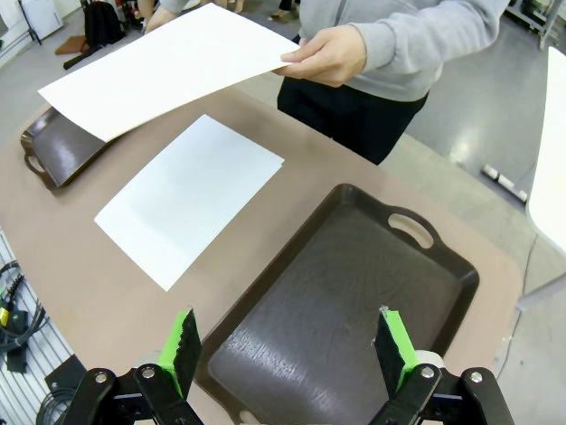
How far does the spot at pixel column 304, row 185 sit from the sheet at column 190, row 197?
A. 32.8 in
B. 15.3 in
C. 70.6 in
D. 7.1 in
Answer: D
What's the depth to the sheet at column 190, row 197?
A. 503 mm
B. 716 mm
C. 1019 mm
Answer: A
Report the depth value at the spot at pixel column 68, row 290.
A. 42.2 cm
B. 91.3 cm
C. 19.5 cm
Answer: A
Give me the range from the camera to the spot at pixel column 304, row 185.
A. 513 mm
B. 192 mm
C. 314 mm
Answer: A
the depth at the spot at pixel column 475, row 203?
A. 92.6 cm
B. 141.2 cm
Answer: B
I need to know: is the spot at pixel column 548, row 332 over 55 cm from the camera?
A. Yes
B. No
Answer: A
